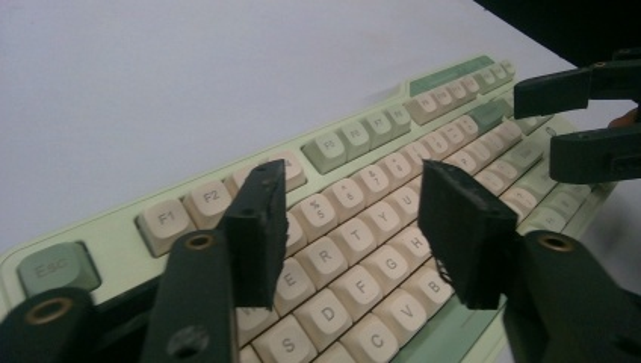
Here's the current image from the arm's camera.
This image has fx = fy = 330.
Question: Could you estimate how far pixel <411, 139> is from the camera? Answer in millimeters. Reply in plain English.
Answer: Measured from the camera, pixel <411, 139> is 205 mm away.

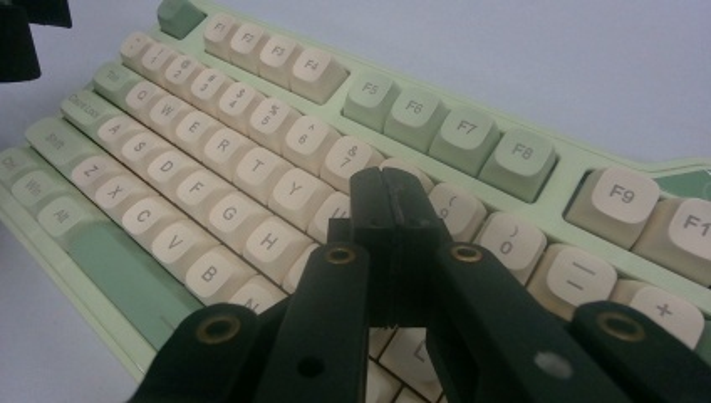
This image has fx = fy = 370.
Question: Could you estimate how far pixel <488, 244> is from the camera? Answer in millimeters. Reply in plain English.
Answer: Measured from the camera, pixel <488, 244> is 101 mm away.

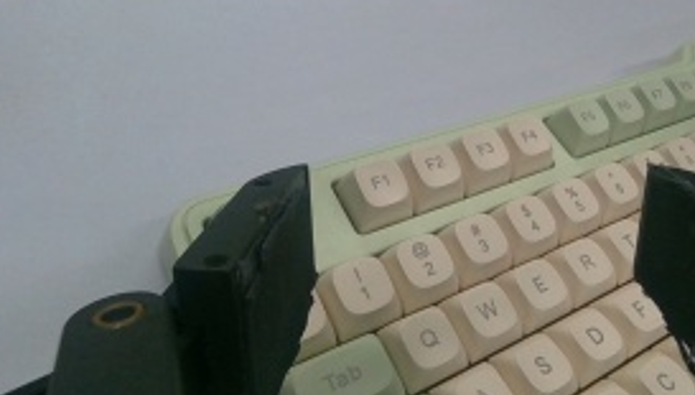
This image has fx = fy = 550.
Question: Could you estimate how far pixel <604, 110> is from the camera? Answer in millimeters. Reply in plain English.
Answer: Measured from the camera, pixel <604, 110> is 195 mm away.

